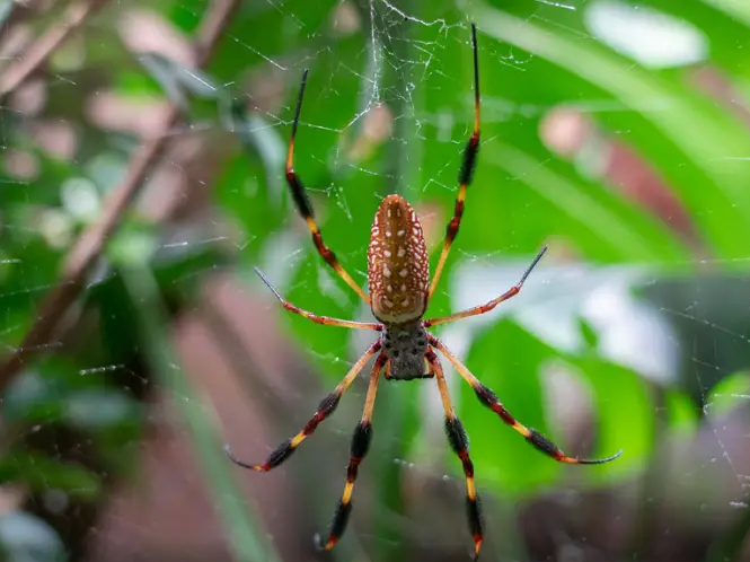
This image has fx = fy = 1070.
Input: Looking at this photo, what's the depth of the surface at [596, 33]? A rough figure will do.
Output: It's roughly 23 centimeters from the lens.
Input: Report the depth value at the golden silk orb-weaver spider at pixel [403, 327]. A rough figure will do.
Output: It's about 22 centimeters away.
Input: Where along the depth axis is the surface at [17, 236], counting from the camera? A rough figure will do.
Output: 25 centimeters from the camera.
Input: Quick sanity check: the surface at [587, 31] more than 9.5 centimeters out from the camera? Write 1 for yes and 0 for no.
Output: 1
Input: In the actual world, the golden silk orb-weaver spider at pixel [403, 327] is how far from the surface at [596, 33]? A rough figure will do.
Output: Looks like 7 centimeters.
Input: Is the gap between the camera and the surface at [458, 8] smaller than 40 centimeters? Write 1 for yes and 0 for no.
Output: 1
